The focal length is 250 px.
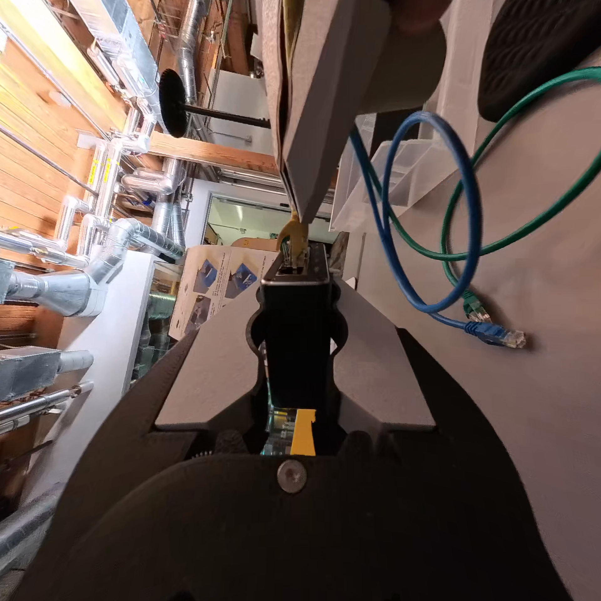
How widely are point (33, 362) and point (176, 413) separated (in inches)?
113.50

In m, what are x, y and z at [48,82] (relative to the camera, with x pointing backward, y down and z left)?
(-2.237, -1.934, 2.234)

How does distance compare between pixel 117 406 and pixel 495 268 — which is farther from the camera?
pixel 495 268

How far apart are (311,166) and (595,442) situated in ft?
0.65

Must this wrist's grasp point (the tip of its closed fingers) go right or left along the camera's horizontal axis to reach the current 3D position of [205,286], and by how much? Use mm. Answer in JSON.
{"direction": "left", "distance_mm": 259}

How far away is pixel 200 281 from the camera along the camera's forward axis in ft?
2.31

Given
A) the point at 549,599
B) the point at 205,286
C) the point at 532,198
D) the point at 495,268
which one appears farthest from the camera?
the point at 205,286

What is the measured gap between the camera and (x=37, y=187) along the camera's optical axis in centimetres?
250.2

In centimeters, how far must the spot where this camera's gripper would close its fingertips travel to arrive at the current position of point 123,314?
326.8

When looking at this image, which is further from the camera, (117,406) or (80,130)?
(80,130)

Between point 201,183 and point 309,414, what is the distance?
4672 mm

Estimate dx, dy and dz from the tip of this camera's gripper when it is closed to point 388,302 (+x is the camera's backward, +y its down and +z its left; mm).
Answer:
(-269, 18, -147)

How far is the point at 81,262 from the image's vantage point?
7.768 ft

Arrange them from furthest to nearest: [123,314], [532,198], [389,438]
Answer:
[123,314], [532,198], [389,438]

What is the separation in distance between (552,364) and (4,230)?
300.5cm

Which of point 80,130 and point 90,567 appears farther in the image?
point 80,130

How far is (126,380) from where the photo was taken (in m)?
2.74

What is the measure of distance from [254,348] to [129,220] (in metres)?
3.32

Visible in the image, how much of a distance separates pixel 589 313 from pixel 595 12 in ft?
0.60

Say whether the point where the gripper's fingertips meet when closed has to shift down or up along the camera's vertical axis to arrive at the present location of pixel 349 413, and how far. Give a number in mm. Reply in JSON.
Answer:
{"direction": "down", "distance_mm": 45}

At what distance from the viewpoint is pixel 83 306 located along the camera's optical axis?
2494 mm

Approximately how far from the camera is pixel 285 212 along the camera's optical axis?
448.4 centimetres

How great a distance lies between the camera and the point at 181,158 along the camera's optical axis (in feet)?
9.97

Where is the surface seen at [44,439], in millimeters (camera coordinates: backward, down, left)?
(-2613, 1435, 2648)

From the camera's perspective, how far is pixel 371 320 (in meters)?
0.10

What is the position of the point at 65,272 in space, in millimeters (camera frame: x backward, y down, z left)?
(-2365, -266, 2200)

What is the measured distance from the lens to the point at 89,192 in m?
2.60
